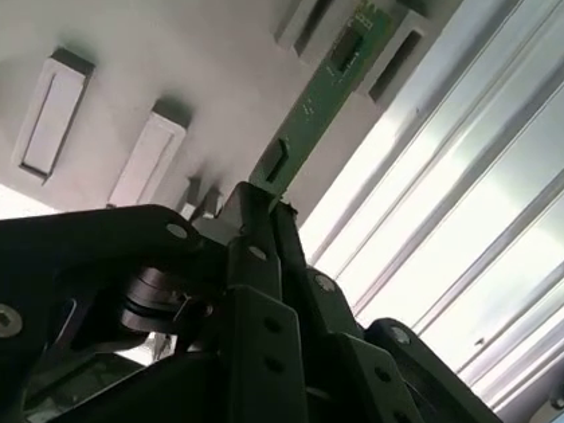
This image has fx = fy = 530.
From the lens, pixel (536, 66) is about 24.8 cm away.
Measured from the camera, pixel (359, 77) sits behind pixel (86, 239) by 6.7 cm.
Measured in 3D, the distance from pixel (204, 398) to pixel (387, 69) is 17.1 cm.
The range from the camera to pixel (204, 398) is 7.7 cm.
